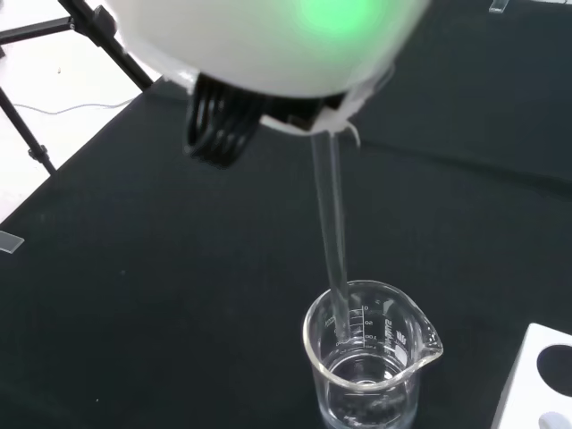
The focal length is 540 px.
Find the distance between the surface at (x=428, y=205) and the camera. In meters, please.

0.485 m

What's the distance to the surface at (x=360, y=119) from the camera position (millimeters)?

579 mm

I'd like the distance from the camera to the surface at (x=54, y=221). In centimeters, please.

52.9 cm

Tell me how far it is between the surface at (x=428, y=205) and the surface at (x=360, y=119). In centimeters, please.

14.0 cm

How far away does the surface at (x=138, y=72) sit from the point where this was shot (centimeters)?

68.0 cm

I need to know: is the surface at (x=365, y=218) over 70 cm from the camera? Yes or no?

no

